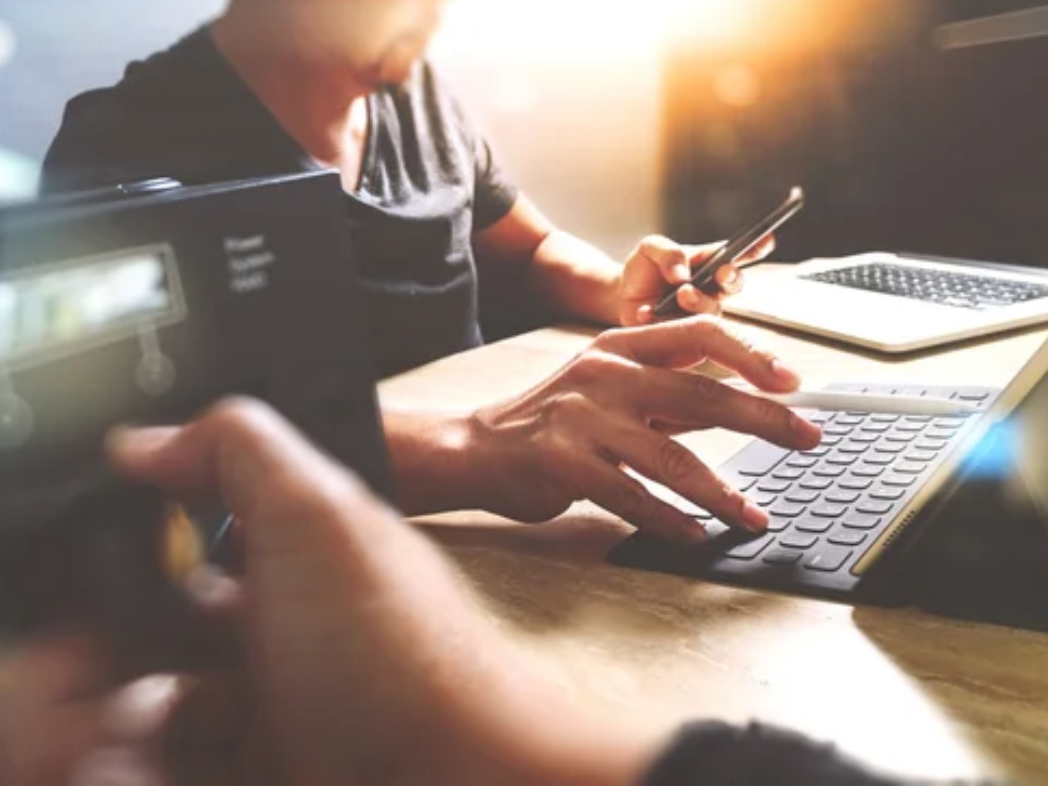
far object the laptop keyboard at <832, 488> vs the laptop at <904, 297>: The laptop.
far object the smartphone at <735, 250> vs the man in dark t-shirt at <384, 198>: The man in dark t-shirt.
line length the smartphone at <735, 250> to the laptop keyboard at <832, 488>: 0.250 m.
